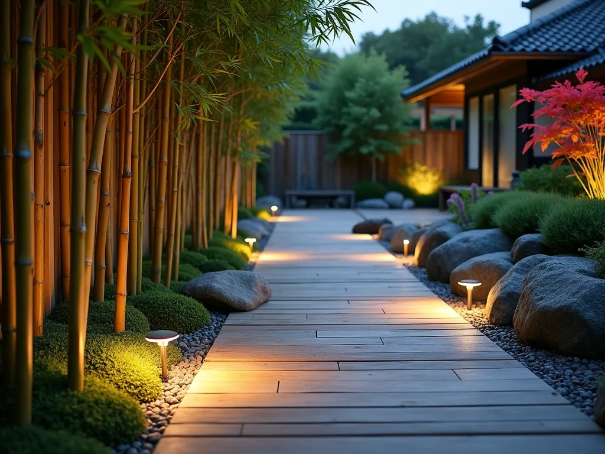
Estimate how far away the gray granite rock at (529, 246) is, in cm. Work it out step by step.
Edge pixels: (511, 256), (546, 245)
True span ≈ 25.4 cm
Apparent span = √((546 − 511)² + (256 − 245)²) = 37 px
Focal length ≈ 660 px
Distance = focal length × true span / apparent span = 660 × 25.4 / 37 = 453.1 cm
